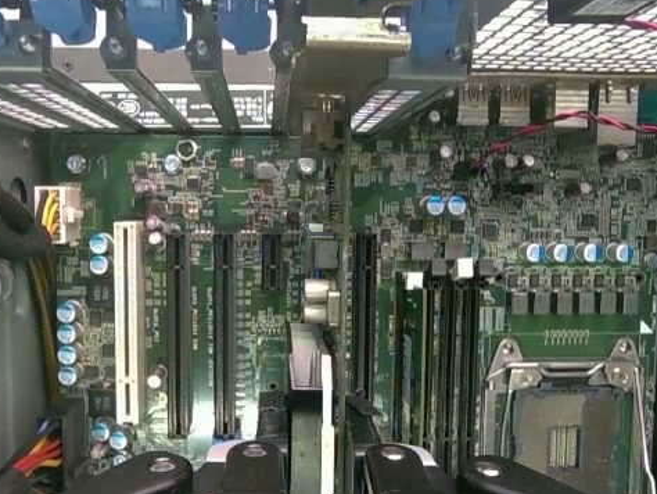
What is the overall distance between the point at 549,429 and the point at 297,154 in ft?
0.56

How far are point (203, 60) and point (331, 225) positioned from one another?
12.5 cm

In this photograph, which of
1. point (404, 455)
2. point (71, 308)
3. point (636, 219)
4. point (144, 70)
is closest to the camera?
point (404, 455)

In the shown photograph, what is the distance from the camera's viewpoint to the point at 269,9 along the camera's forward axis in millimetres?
124

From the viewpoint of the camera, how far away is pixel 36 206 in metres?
0.21

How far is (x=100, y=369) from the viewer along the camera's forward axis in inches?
9.17

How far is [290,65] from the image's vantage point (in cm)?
13.6

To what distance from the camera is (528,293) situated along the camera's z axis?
253 millimetres

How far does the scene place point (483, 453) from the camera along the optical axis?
256mm

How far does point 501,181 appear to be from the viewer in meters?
0.25

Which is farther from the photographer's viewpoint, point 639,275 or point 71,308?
point 639,275

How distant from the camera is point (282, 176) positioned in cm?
24.0

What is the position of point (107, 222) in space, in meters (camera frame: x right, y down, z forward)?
(-0.096, -0.011, 0.231)

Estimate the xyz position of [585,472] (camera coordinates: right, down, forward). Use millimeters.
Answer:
(120, 105, 263)

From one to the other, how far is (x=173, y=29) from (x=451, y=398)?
0.657 ft

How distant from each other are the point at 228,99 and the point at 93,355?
135mm

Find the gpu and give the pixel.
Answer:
(322, 380)

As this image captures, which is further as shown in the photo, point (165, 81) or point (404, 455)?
point (165, 81)
